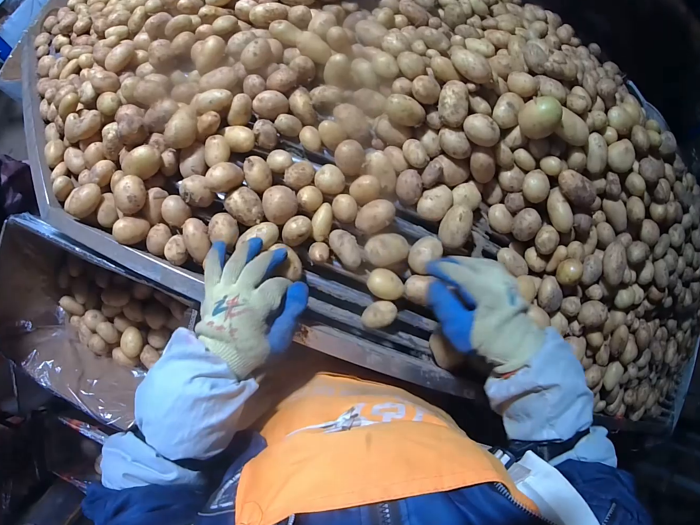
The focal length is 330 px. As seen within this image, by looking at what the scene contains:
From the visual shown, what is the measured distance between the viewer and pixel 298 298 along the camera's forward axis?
36.0 cm

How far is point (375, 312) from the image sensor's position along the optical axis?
425 millimetres

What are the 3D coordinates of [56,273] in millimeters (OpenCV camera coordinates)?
(-621, 28, 482)

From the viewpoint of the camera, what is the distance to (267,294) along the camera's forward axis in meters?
0.332

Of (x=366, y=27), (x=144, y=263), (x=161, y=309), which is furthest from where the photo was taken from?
(x=161, y=309)

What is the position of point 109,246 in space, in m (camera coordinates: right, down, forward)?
(-0.321, -0.021, 0.349)

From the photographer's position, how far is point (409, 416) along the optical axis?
0.307m

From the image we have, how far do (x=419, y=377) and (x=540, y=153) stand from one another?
374 mm

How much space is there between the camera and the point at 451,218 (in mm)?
442

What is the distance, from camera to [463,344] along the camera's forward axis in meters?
0.329

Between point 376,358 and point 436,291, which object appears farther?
point 376,358

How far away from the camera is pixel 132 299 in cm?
55.4

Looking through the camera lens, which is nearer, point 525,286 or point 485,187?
point 525,286

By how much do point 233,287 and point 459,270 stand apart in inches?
9.73

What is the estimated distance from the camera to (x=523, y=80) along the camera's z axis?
389 millimetres

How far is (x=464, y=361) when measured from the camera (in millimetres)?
445

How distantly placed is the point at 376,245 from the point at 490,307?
6.98 inches

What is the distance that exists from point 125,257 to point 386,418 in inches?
14.88

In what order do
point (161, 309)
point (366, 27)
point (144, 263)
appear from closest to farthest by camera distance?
point (144, 263) → point (366, 27) → point (161, 309)

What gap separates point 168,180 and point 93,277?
0.334 metres

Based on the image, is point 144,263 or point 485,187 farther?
point 485,187

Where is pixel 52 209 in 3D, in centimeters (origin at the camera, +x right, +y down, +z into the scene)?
(-44.1, -8.1, 32.9)

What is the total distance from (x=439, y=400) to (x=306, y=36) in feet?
1.931
